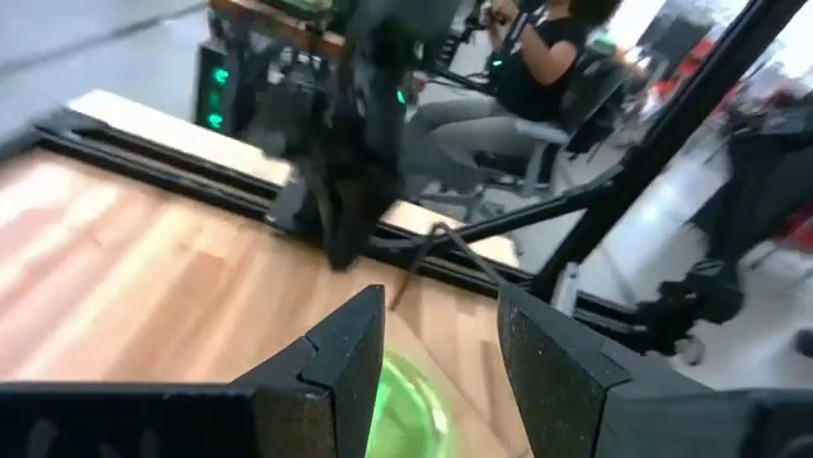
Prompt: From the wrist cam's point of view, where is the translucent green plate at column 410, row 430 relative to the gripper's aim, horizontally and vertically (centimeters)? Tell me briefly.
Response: 0.9 centimetres left and 25.0 centimetres down, roughly.

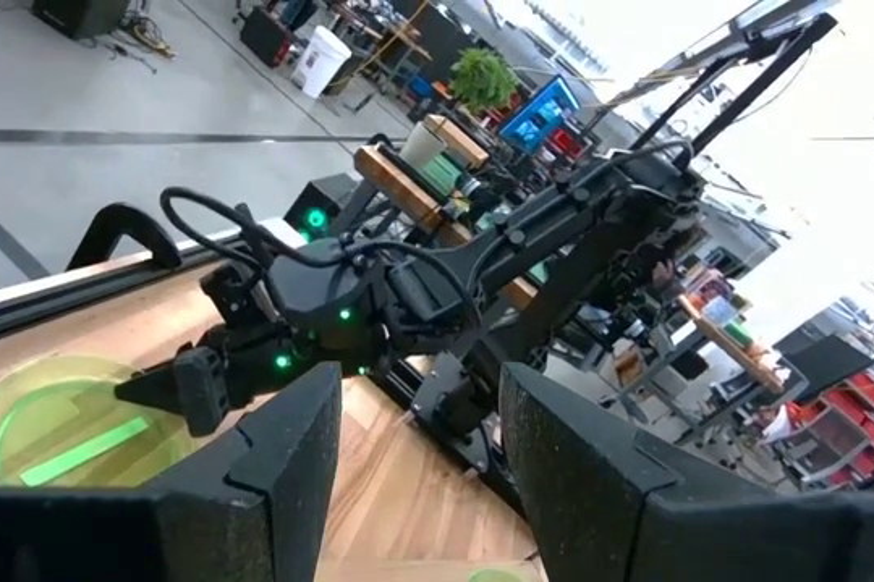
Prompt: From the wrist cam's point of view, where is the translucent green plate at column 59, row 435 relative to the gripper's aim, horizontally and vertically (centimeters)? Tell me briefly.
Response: 24.5 centimetres left and 17.0 centimetres down, roughly.

